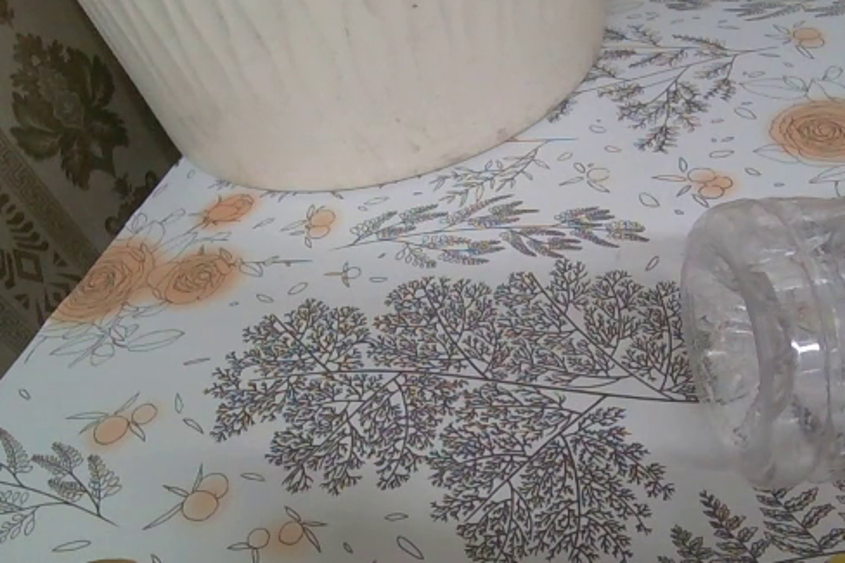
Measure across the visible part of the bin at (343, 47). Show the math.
True span ≈ 19.1 cm
Opposite edges: (118, 58), (594, 58)
Span in pixels = 594 - 118 = 476 px
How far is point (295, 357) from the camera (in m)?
0.22
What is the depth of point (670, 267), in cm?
21.6
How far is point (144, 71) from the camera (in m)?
0.25
